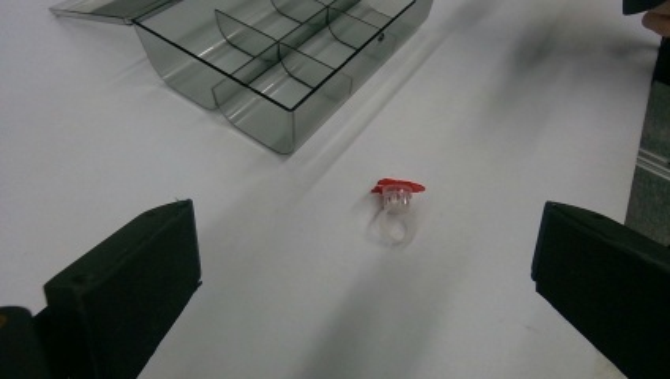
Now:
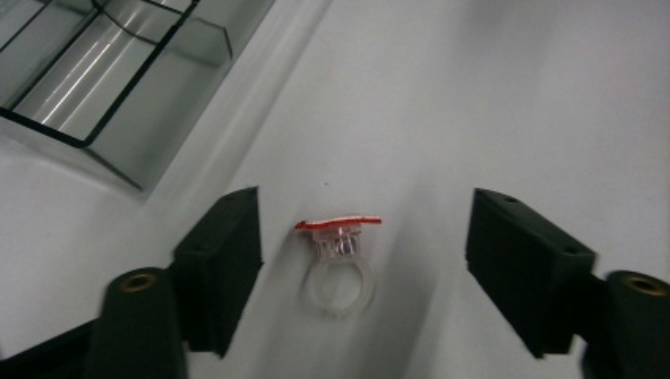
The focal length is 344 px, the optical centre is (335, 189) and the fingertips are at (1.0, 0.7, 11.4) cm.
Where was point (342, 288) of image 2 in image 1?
[394, 230]
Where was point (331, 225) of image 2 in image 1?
[397, 184]
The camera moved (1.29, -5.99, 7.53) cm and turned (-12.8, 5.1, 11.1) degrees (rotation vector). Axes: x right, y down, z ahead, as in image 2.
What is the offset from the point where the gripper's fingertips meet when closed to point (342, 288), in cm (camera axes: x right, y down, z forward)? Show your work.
Match in image 1: (394, 230)
Lens distortion: small
Corrected for the turn = (394, 230) rotated by (12.8, -5.1, -11.1) degrees = (362, 144)
Shift in y = 144 − 288 = -144 px
Pixels from centre = 144 − 189 = -45 px
Depth = (focal length × move down − pixels from centre × move ahead) / shift = (344 × (-5.99) − (-45) × 7.53) / (-144) = (-2060.56 − (-338.85)) / (-144) = -1721.71 / (-144) = 12.0 cm
Right of the camera = (x − centre x) × depth / focal length = (342 − 335) × 12.0 / 344 = 0.2 cm
Down from the camera = (y − centre y) × depth / focal length = (288 − 189) × 12.0 / 344 = 3.5 cm
Offset = (right, down, depth) − fingertips = (0.2, 3.5, 12.0) − (1.0, 0.7, 11.4) = (-0.8, 2.8, 0.6) cm
Is that point where the fingertips would close? no
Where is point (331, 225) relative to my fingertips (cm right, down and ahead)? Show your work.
Match in image 1: (397, 184)
Lens distortion: small
Corrected for the turn = (397, 184) rotated by (12.8, -5.1, -11.1) degrees = (358, 97)
Shift in y = 97 − 225 = -128 px
Pixels from centre = 97 − 189 = -92 px
Depth = (focal length × move down − pixels from centre × move ahead) / shift = (344 × (-5.99) − (-92) × 7.53) / (-128) = (-2060.56 − (-692.76)) / (-128) = -1367.8 / (-128) = 10.7 cm
Right of the camera = (x − centre x) × depth / focal length = (331 − 335) × 10.7 / 344 = -0.1 cm
Down from the camera = (y − centre y) × depth / focal length = (225 − 189) × 10.7 / 344 = 1.1 cm
Offset = (right, down, depth) − fingertips = (-0.1, 1.1, 10.7) − (1.0, 0.7, 11.4) = (-1.1, 0.4, -0.7) cm
Is that point where the fingertips would close? yes
